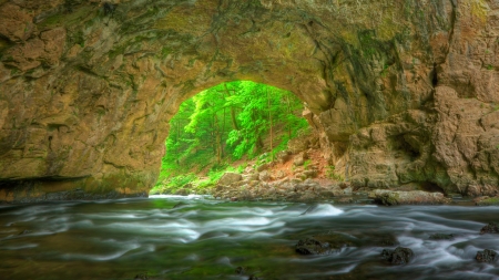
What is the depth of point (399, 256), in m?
3.875
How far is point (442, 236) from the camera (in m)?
4.859
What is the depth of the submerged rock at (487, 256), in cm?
376.4
